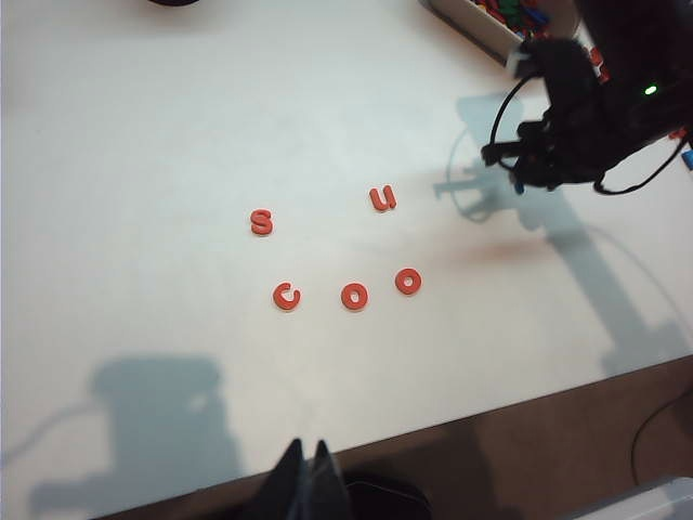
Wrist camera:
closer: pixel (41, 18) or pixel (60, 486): pixel (60, 486)
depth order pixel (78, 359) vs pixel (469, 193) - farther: pixel (469, 193)
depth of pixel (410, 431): 43.3 centimetres
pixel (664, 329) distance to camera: 51.6 centimetres
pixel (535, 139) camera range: 40.6 centimetres
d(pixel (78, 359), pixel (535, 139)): 40.9 centimetres
